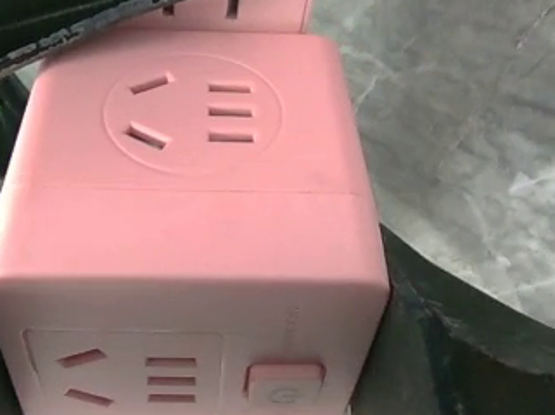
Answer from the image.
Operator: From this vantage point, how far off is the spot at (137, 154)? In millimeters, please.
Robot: That's 108mm.
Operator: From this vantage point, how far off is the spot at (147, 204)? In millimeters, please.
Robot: That's 102mm.
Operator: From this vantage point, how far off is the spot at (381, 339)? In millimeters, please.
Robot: That's 103mm.
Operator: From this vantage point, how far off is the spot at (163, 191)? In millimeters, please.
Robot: That's 104mm.
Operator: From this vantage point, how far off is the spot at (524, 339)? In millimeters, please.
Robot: That's 78mm.
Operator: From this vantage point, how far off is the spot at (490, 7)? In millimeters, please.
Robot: That's 184mm.
